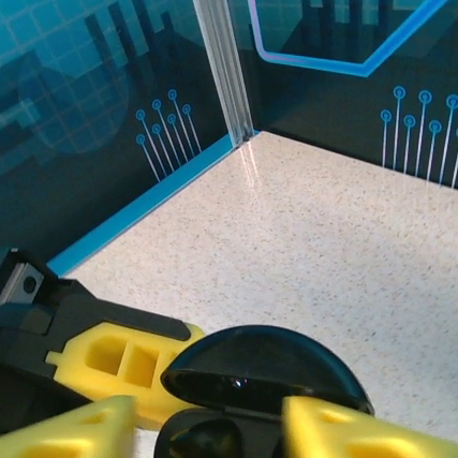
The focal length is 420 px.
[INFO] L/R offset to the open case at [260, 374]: right by 0.4 inches
